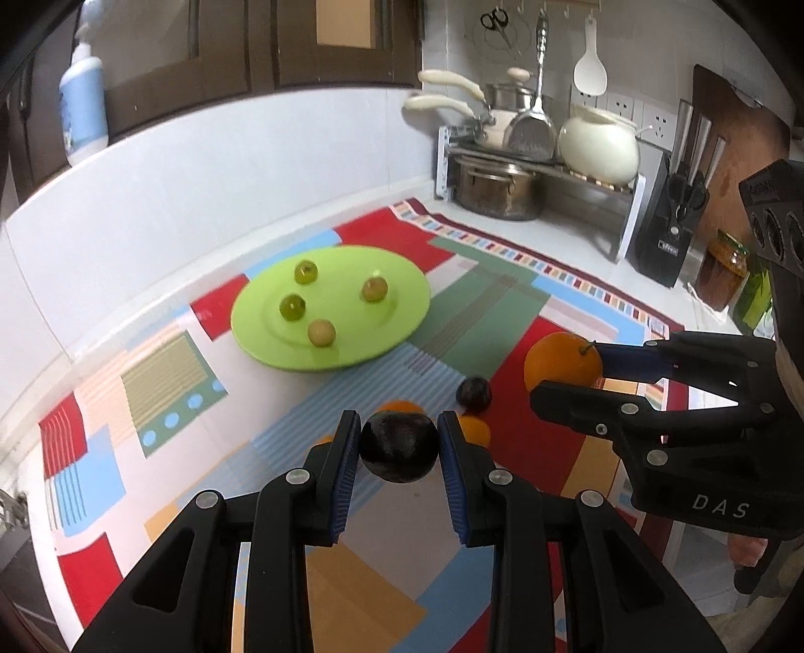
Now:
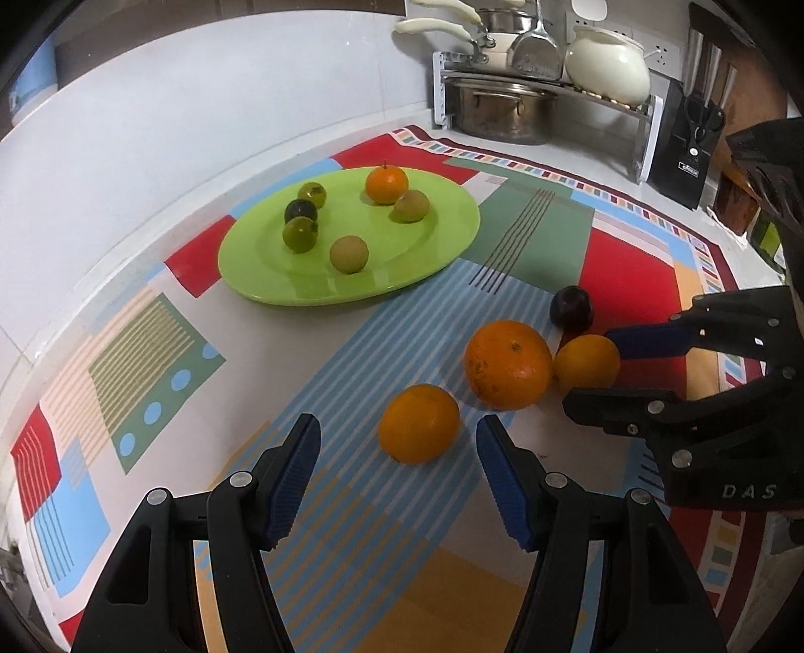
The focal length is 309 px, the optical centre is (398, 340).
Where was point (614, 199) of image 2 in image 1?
[578, 282]
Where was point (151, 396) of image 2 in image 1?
[171, 407]
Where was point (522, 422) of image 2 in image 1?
hidden
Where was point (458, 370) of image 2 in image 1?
hidden
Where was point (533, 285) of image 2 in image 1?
[456, 370]
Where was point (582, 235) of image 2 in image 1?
[524, 324]
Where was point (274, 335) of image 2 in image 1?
[263, 383]
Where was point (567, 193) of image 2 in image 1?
[529, 278]
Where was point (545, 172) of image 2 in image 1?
[519, 255]
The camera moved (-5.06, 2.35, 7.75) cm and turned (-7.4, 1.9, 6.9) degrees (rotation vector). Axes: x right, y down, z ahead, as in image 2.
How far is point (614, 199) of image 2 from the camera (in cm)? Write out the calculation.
Match in image 1: (578, 282)
Lens distortion: too large to triangulate
Depth ≈ 30.0 cm
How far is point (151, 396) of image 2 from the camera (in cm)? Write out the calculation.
Match in image 1: (171, 407)
Lens distortion: too large to triangulate
Depth ≈ 15.9 cm
